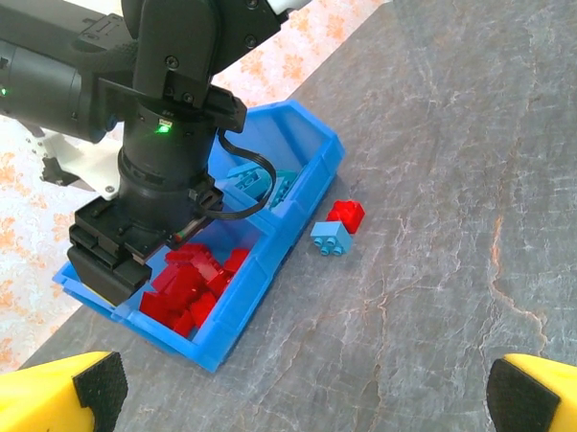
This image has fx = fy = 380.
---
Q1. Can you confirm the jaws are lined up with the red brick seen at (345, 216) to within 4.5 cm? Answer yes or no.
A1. no

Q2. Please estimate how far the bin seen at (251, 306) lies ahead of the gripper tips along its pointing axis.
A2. Ignoring sideways offset, the bin seen at (251, 306) is ahead of the fingertips along the gripper's pointing direction by 24.0 cm.

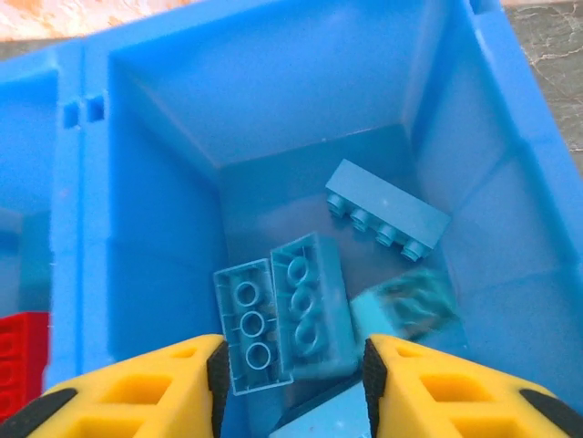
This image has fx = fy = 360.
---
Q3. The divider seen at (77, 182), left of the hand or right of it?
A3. To reach the divider seen at (77, 182), the hand has to go left.

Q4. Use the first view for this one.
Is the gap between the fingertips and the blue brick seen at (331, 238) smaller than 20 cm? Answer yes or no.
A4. no

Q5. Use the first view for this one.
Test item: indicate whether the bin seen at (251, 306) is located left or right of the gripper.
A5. Horizontally, the bin seen at (251, 306) is offset from the gripper to the left.

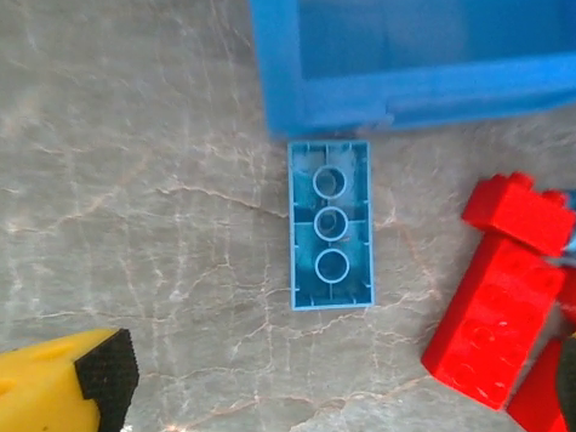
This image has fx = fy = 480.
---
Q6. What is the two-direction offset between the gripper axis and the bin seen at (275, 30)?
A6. Lining the jaws up with the bin seen at (275, 30) requires a translation of 1.8 cm to the left and 5.3 cm up.

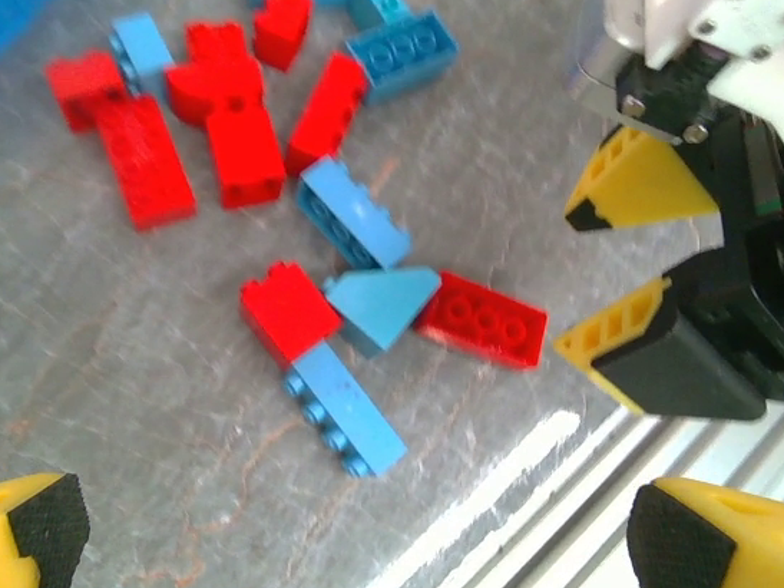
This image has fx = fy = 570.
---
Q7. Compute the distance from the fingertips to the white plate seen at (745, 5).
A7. The gap from the gripper tips to the white plate seen at (745, 5) is around 13.2 cm.

